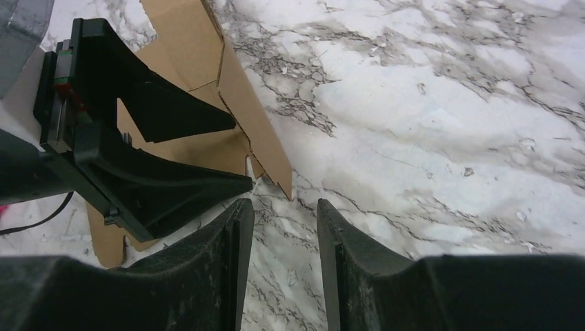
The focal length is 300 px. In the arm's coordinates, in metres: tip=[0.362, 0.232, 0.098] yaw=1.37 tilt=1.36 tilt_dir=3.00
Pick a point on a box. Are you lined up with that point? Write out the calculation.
Box: pixel (190, 55)
Where the gripper would land, going straight down: (314, 242)
Gap right in the image ≈ -0.037 m
Gap up in the image ≈ 0.069 m
Image right, in the arm's axes = (cos(yaw), sin(yaw)) = (cos(1.37), sin(1.37)) = (0.199, 0.980)
Image up, in the arm's axes = (-sin(yaw), cos(yaw)) = (-0.980, 0.199)
Move = gap right * image right + gap up * image up = -0.037 * (0.199, 0.980) + 0.069 * (-0.980, 0.199) = (-0.075, -0.023) m
New position = tip + move = (0.362, 0.232) + (-0.075, -0.023) = (0.287, 0.209) m
Distance to move = sqrt((-0.075)^2 + (-0.023)^2) = 0.078 m
Lined up (within 0.02 m)? 0.078 >= 0.02, so no
